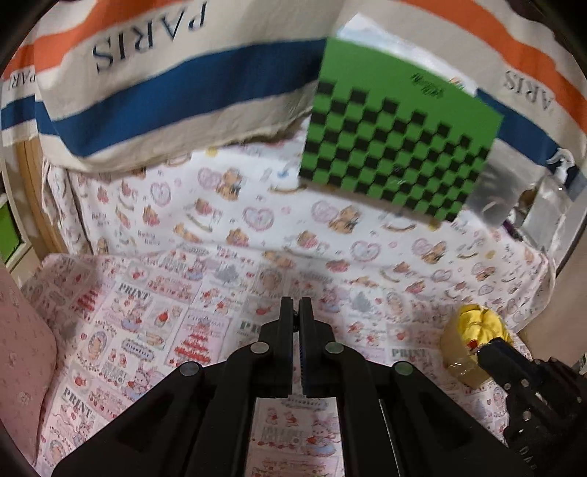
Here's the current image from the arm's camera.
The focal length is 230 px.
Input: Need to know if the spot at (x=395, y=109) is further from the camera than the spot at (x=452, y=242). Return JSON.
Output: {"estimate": false}
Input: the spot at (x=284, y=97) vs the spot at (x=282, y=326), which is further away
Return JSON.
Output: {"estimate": "spot at (x=284, y=97)"}
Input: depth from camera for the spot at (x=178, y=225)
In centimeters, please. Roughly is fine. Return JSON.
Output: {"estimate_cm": 28}
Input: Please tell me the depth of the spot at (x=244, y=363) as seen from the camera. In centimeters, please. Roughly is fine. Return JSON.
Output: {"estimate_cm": 7}
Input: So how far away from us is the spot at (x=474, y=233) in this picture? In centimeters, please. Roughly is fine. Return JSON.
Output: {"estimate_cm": 23}
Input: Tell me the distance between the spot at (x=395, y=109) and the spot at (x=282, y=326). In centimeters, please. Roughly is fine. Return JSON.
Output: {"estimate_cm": 18}
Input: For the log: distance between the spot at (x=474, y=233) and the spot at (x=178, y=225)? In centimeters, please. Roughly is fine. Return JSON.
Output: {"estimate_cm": 40}
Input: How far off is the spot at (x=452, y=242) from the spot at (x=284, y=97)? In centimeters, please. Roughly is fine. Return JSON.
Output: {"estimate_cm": 27}
